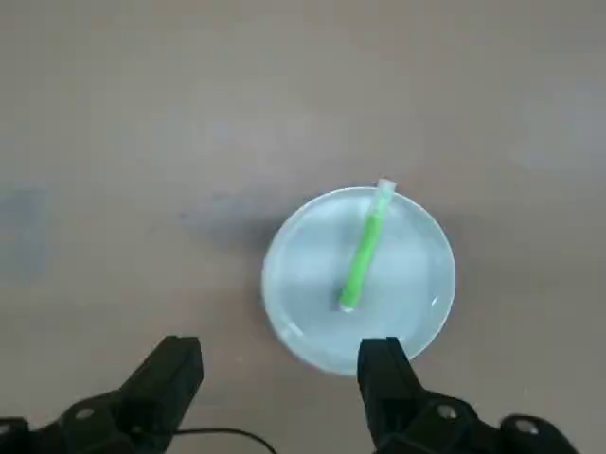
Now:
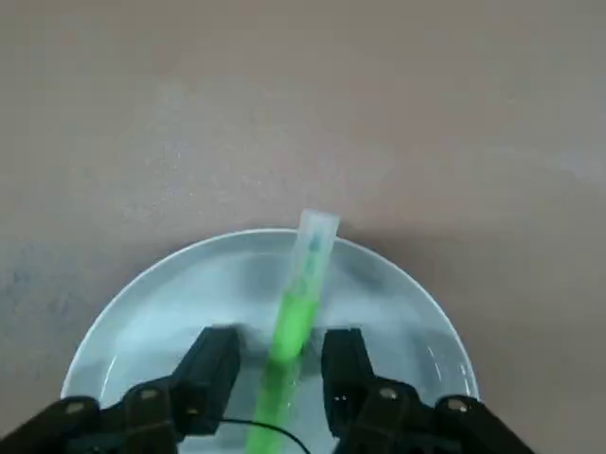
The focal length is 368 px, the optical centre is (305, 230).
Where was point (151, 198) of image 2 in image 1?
[298, 170]
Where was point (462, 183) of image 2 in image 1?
[455, 168]
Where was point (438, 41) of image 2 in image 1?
[448, 91]
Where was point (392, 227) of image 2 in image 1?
[417, 189]
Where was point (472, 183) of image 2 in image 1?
[460, 167]
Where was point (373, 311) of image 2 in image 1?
[406, 230]
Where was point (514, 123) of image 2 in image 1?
[485, 136]
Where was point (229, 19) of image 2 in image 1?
[340, 79]
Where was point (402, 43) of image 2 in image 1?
[429, 92]
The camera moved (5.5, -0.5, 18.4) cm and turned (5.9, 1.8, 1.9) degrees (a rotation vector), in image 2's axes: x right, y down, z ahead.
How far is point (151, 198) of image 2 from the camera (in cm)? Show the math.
Match in image 1: (298, 170)
Lens distortion: small
Corrected for the turn = (298, 170) rotated by (-5.9, -1.8, -1.9) degrees = (285, 209)
Shift in x = 285 - 151 = 134 px
Pixels from centre = 285 - 305 = -20 px
Depth = (focal length * move right - pixels from centre * move ahead) / shift = (368 * 5.5 - (-20) * 18.4) / 134 = (2024 - (-368)) / 134 = 2392 / 134 = 17.9 cm
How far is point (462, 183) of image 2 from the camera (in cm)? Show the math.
Match in image 1: (455, 168)
Lens distortion: small
Corrected for the turn = (455, 168) rotated by (-5.9, -1.8, -1.9) degrees = (438, 202)
Shift in x = 438 - 462 = -24 px
Pixels from centre = 438 - 305 = 133 px
Depth = (focal length * move right - pixels from centre * move ahead) / shift = (368 * 5.5 - 133 * 18.4) / (-24) = (2024 - 2447.2) / (-24) = -423.2 / (-24) = 17.6 cm
